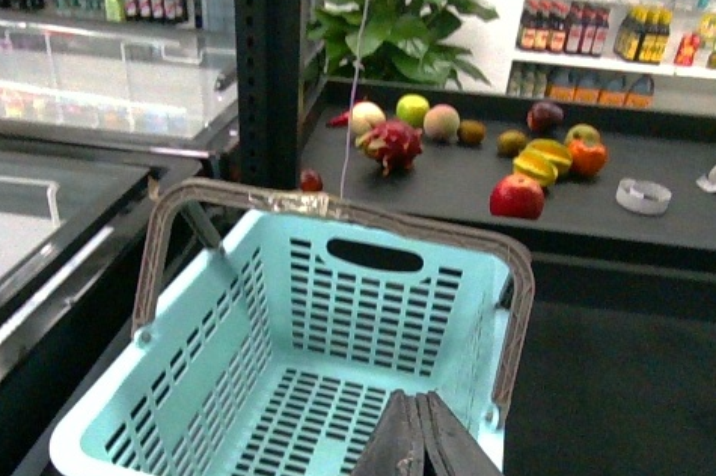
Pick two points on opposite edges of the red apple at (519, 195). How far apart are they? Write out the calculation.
True size ≈ 9.0 cm
Endpoints: (492, 193), (543, 198)
Size in the image = √((543 − 492)² + (198 − 193)²) = 51 px
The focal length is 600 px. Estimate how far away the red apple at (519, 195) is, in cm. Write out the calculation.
Distance = focal length × true size ÷ size in the image = 600 × 9.0 ÷ 51 = 105.9 cm
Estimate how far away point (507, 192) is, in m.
1.084
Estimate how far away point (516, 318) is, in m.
0.403
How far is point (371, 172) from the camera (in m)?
1.252
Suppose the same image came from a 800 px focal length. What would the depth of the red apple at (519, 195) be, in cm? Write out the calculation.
Distance = focal length × true size ÷ size in the image = 800 × 9.0 ÷ 51 = 141.2 cm
